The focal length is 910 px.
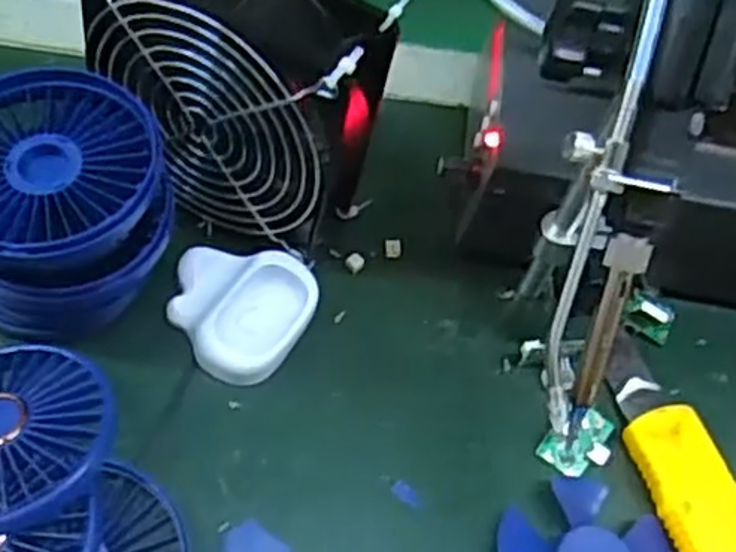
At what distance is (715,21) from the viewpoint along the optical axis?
0.839 feet

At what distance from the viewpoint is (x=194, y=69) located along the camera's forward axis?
349 mm

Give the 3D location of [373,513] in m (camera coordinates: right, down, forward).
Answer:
(0.002, 0.095, 0.360)

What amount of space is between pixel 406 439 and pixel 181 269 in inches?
4.77

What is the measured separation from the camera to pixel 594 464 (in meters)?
0.382

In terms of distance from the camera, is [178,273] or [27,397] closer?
[27,397]

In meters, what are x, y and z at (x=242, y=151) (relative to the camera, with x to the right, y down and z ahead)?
(-0.052, -0.050, 0.370)

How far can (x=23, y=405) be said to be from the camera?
329mm

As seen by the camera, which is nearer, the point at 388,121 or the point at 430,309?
the point at 430,309

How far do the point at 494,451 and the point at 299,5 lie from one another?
0.192m

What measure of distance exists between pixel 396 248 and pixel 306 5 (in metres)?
0.123

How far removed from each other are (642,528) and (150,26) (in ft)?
0.902

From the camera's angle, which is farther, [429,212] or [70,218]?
[429,212]

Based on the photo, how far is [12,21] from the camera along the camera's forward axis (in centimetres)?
46.8

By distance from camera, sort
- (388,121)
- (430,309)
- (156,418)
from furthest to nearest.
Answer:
(388,121) > (430,309) > (156,418)

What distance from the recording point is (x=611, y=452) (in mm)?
383

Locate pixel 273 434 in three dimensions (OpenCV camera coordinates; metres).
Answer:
(-0.039, 0.066, 0.371)

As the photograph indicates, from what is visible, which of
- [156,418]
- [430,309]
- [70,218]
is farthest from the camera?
[430,309]

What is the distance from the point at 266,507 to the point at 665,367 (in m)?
0.187

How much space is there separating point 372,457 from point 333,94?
0.483 ft

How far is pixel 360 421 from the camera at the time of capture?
0.380 meters

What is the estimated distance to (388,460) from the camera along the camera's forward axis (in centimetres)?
37.3

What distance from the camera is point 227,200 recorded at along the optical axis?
390 mm
